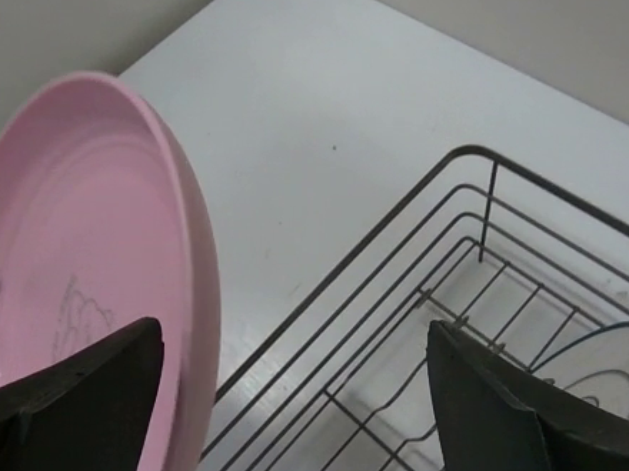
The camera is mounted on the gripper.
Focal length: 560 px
Is the pink plate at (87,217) located on the left relative to the gripper in this image? Answer yes or no.
yes
To get my fingers lined up with the dish rack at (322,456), which way and how far do I move sideways (cm)?
right 1.1 cm
